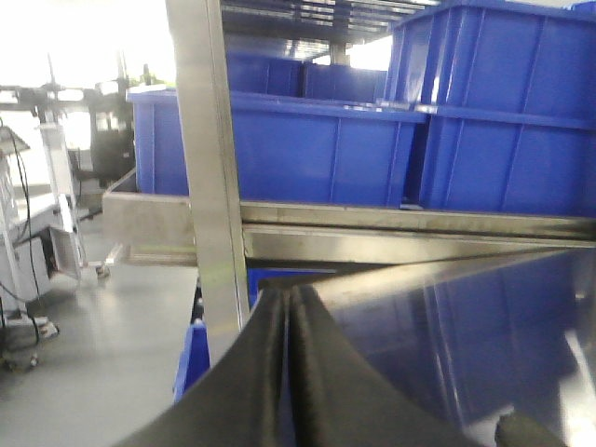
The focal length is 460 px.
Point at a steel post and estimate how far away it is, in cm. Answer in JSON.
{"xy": [207, 167], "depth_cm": 59.1}
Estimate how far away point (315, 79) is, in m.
1.08
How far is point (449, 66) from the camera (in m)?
0.71
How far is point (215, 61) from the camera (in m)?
0.56
